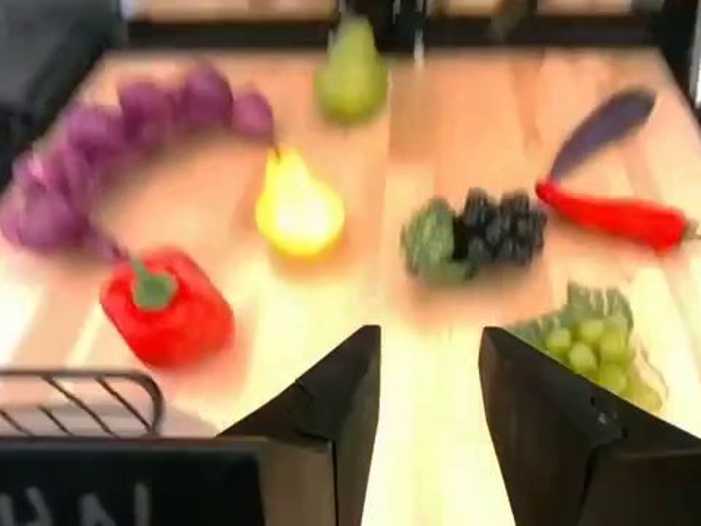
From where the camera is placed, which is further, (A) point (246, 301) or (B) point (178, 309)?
(A) point (246, 301)

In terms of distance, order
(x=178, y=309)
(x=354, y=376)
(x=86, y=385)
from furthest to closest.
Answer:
1. (x=86, y=385)
2. (x=178, y=309)
3. (x=354, y=376)

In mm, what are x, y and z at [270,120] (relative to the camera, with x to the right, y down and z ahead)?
(-84, -152, 513)

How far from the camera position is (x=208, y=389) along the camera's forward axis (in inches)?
14.35

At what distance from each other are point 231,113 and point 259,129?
3.2 cm

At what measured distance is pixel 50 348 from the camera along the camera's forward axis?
0.407m

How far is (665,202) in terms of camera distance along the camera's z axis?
1.375 ft

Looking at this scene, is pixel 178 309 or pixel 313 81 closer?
pixel 178 309

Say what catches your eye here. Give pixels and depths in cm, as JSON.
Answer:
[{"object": "pepper", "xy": [168, 306], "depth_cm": 32.2}]

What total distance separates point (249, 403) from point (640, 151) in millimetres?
450

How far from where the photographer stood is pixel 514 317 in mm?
366

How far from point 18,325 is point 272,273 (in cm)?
21.9

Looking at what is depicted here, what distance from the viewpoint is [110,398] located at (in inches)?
14.53

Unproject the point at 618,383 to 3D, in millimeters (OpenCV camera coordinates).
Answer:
(162, 73, 271)

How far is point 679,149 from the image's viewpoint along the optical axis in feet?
1.518

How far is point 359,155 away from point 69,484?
49.8 cm

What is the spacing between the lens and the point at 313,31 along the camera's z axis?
666 mm

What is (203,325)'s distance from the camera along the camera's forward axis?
13.21 inches
